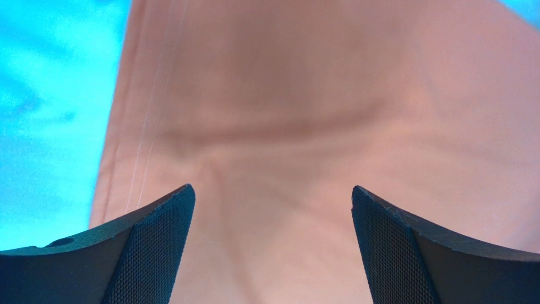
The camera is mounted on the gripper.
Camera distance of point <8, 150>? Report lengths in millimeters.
149 mm

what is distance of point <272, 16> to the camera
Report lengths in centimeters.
14.5 cm

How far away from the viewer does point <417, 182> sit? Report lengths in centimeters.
24.2 cm

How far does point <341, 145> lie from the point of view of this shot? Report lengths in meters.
0.201 m

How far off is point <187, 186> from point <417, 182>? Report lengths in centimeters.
20.0 cm

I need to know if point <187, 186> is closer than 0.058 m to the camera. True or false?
false

